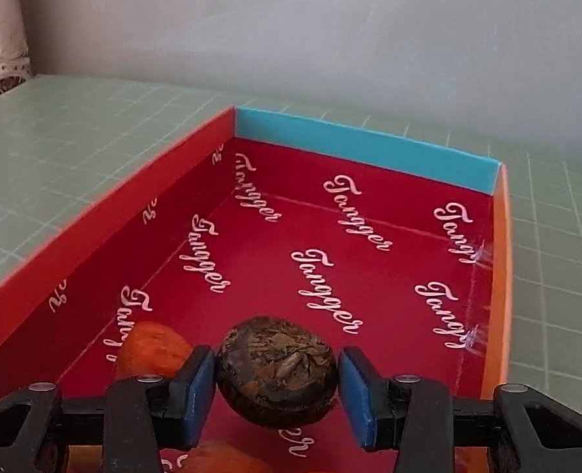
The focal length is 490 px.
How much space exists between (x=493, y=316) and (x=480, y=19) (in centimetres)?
32.8

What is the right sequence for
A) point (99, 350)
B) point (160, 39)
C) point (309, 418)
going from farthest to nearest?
1. point (160, 39)
2. point (99, 350)
3. point (309, 418)

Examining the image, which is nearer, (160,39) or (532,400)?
(532,400)

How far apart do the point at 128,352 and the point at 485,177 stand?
0.651 feet

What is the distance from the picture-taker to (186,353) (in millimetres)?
180

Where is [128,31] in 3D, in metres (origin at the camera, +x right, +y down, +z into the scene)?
(-0.191, -0.242, 0.516)

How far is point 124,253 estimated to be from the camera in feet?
0.705

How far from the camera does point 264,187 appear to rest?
1.009 feet

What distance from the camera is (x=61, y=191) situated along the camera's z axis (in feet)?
1.009

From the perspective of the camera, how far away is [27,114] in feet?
1.392

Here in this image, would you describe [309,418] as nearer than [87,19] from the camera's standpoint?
Yes

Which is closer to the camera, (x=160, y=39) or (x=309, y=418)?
(x=309, y=418)

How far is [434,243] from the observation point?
0.276 metres

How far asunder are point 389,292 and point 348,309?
1.04 inches

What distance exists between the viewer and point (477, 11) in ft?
1.254

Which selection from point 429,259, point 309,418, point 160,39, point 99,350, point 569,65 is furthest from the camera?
point 160,39

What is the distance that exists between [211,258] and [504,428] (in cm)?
19.5

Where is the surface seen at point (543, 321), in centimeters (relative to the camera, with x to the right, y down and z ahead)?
(13.2, 4.4, 22.7)

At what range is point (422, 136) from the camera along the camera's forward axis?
39.8 centimetres

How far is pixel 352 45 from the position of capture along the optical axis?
17.43 inches

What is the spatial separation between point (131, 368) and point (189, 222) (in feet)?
0.373

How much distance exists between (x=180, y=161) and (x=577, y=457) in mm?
223

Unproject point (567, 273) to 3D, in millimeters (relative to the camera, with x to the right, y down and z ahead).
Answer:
(166, 22, 259)
